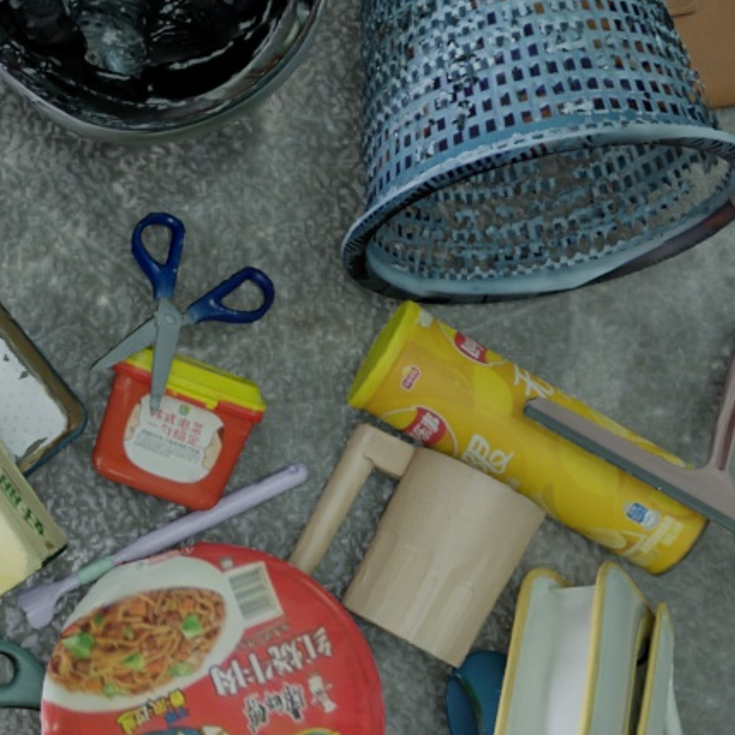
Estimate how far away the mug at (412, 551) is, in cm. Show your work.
Opposite edges: (323, 488), (505, 589)
Physical size ≈ 12.2 cm
Apparent size = √((505 − 323)² + (589 − 488)²) = 208 px
Focal length ≈ 1580 px
Depth = focal length × physical size / apparent size = 1580 × 12.2 / 208 = 92.7 cm
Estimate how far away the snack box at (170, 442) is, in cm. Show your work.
Opposite edges: (111, 366), (260, 421)
Physical size ≈ 9.2 cm
Apparent size = √((260 − 111)² + (421 − 366)²) = 159 px
Depth = focal length × physical size / apparent size = 1580 × 9.2 / 159 = 91.4 cm
